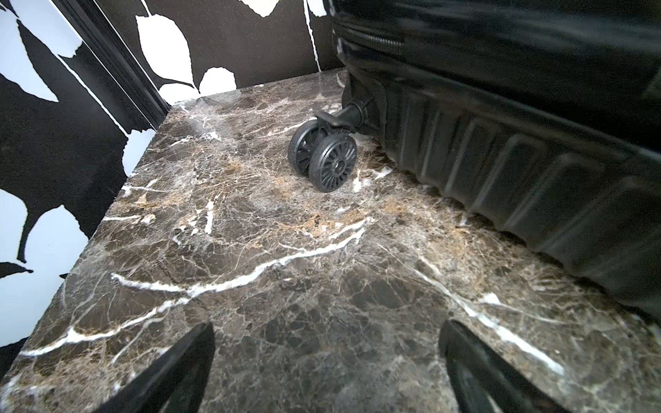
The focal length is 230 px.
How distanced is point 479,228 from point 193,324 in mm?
225

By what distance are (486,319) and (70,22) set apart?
1.776 ft

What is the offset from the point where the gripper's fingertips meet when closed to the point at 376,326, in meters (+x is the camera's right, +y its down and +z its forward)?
(0.033, 0.025, 0.054)

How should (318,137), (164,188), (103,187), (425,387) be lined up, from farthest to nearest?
(103,187)
(164,188)
(318,137)
(425,387)

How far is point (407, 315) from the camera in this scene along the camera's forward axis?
0.493 feet

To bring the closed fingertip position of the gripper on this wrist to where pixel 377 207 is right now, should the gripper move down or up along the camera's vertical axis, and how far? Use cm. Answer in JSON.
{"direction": "up", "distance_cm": 4.5}

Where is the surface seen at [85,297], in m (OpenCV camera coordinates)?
(-0.205, 0.077, 0.197)

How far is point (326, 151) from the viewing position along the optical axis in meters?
0.198

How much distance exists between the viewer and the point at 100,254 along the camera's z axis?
0.733 ft

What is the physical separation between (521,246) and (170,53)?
498mm

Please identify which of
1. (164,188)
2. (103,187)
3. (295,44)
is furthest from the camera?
(295,44)

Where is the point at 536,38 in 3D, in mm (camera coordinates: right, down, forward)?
(83, -60, 91)

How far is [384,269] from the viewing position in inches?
6.73

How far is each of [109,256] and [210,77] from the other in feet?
0.983

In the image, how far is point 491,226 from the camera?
0.179m

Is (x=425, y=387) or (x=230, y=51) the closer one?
(x=425, y=387)

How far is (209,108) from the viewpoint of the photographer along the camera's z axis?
1.202 feet

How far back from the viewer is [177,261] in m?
0.204

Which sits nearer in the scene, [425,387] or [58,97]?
[425,387]

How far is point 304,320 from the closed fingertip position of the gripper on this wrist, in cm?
7.0

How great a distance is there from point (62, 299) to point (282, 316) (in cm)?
20.1

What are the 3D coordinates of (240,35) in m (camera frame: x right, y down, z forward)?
(-0.131, -0.237, 0.355)

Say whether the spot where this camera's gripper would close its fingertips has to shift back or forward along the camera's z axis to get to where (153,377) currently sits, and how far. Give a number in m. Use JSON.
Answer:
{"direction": "back", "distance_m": 0.030}

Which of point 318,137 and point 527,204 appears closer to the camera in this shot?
point 527,204

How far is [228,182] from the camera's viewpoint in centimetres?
25.6

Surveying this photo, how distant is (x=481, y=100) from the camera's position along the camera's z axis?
0.389 feet

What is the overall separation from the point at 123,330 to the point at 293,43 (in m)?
0.390
